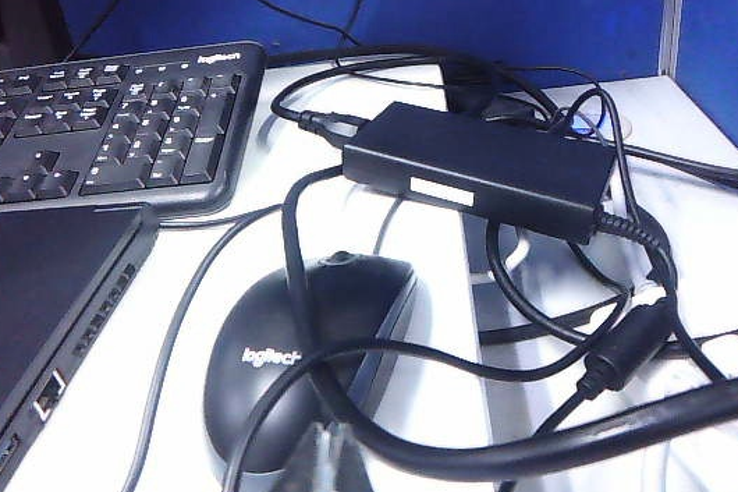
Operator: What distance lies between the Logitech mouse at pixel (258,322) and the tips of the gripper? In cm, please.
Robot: 12.3 cm
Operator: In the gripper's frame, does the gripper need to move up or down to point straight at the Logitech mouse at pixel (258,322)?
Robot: down
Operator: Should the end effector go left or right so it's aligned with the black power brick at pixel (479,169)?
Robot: right
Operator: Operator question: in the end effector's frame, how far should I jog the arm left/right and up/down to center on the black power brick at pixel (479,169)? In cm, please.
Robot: 5.0 cm right, then 7.3 cm down
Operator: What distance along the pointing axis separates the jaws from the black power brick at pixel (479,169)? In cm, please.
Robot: 20.9 cm
